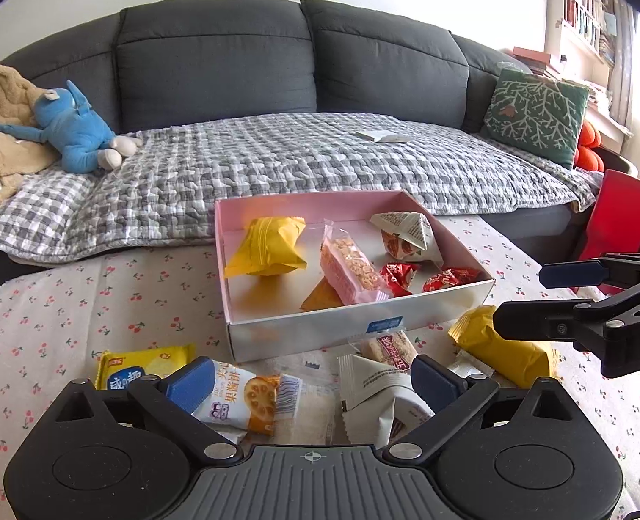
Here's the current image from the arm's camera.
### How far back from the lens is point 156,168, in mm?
428 millimetres.

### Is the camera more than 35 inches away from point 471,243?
No.

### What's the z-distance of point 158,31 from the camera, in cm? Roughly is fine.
62 centimetres.

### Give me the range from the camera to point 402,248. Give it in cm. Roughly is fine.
34 centimetres.

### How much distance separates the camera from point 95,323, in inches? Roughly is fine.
10 inches.

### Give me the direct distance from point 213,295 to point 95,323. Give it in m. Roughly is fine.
0.13 metres.

